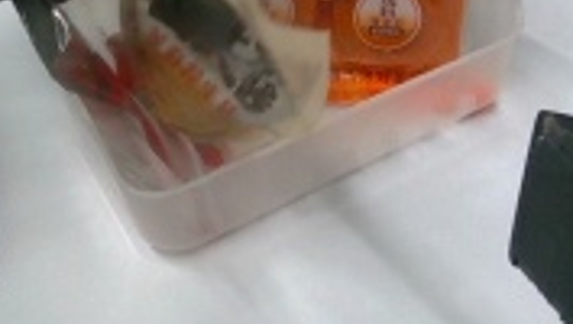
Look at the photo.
Q1. So is the spot at (493, 43) further from the camera than 80 centimeters, would you say? Yes or no?
A1. No

Q2. The spot at (263, 27) is how far from the camera? Roughly is fine. Tell me briefly.
A2. I'd estimate 23 centimeters.

Q3. Identify the one closer to the camera: the spot at (160, 312) or the spot at (221, 34). Tell me briefly.
A3. The spot at (221, 34) sits closer.

Q4. Please identify which of the spot at (186, 76) and the spot at (448, 280) is nearest the camera. Tell me briefly.
A4. The spot at (186, 76) sits closer.

